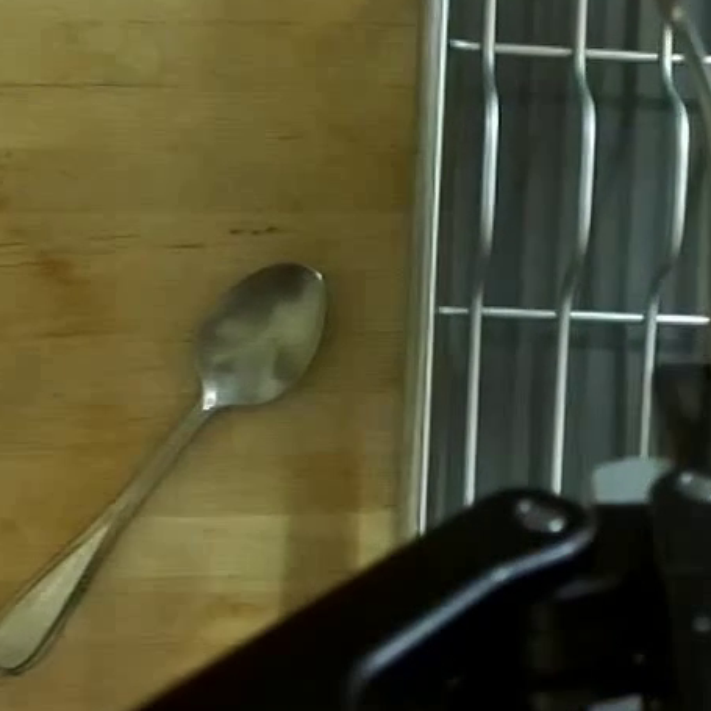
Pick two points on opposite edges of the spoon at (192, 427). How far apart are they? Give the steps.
Real span ≈ 19.3 cm
Edge pixels: (8, 674), (312, 269)
Span in the image = √((312 − 8)² + (674 − 269)²) = 506 px
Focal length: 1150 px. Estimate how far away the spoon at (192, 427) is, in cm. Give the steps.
Depth = focal length × real span ÷ span in the image = 1150 × 19.3 ÷ 506 = 43.9 cm
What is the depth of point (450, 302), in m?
0.395
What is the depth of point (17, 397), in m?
0.429
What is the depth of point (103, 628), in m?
0.436
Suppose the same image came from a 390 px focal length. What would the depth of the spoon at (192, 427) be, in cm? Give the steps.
Depth = focal length × real span ÷ span in the image = 390 × 19.3 ÷ 506 = 14.9 cm
